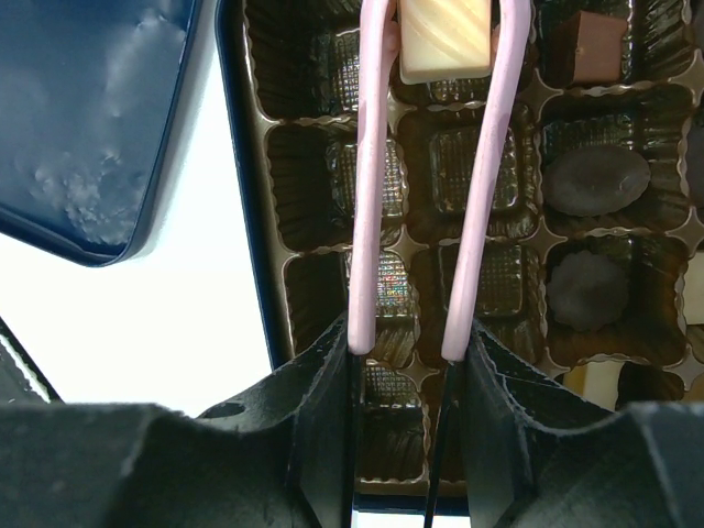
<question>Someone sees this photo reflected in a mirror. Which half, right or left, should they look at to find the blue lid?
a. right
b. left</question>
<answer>a</answer>
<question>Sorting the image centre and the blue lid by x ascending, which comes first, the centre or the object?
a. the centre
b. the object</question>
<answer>b</answer>
